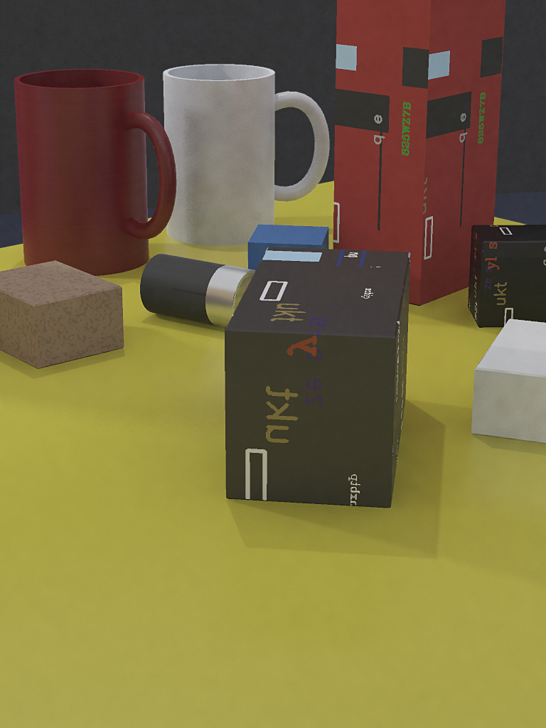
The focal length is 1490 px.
**Question:** Compared with the spot at pixel (196,271), is the mug near (230,150) farther from the camera? Return a boolean.
**Answer:** true

**Question:** Please report the distance between the lens and the box near (58,314). Use a full sentence.
**Answer:** The distance from the camera to the box near (58,314) is 29.0 inches.

**Question:** If I'm looking through this camera, how far away is the spot at pixel (473,571)? Use a full sentence.
**Answer:** From the viewpoint of this photo, the spot at pixel (473,571) is 21.1 inches away.

**Question:** Am I right that the spot at pixel (323,256) is closer to the camera than the spot at pixel (503,130), or not? Return a boolean.
**Answer:** true

**Question:** Which one's nearer, the spot at pixel (214,686) or the spot at pixel (221,446)? Use a full sentence.
**Answer:** Comparing the spot at pixel (214,686) with the spot at pixel (221,446), the nearer to the camera is the spot at pixel (214,686).

**Question:** From the camera's point of view, is the spot at pixel (231,407) more than 50 inches away? Return a boolean.
**Answer:** false

